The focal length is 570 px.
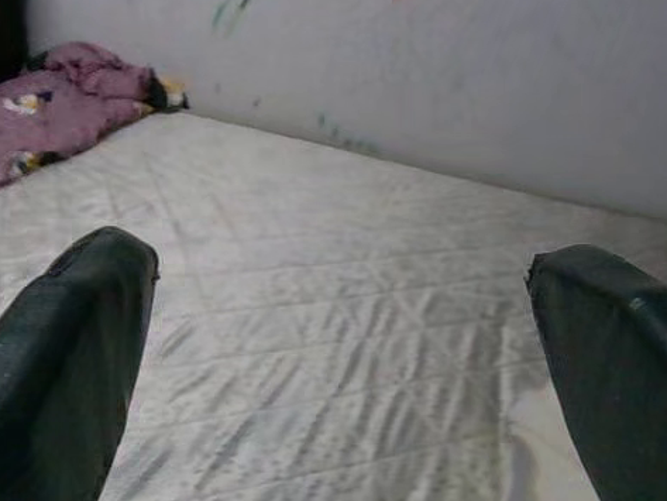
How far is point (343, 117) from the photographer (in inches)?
55.40

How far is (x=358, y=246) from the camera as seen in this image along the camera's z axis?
1.013 meters

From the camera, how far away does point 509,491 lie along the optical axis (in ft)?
1.711

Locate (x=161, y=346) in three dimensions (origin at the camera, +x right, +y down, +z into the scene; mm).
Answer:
(-222, 123, 728)

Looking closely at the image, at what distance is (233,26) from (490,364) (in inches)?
41.77

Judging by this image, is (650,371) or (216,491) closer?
(650,371)

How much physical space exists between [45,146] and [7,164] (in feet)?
0.345

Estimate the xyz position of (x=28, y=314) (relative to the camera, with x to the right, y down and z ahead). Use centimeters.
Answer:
(-3.6, 0.7, 6.5)

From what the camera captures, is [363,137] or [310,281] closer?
[310,281]

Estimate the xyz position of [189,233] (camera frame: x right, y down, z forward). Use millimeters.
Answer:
(-252, -30, 983)

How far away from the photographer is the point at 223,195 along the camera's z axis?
44.28 inches

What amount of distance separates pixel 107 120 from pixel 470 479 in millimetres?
1142

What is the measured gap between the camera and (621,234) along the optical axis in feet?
3.824

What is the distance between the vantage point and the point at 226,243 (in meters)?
0.969

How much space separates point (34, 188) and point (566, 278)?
116.2 cm

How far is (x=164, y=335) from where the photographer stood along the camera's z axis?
74.7 centimetres

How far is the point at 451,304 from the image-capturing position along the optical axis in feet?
2.927

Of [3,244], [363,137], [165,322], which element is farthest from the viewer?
[363,137]

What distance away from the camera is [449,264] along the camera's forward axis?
3.267 ft

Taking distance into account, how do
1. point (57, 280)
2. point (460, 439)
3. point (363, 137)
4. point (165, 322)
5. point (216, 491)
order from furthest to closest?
1. point (363, 137)
2. point (165, 322)
3. point (460, 439)
4. point (216, 491)
5. point (57, 280)

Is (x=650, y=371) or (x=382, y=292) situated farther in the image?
(x=382, y=292)

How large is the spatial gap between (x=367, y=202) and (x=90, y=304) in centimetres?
111.2

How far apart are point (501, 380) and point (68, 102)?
121.7cm
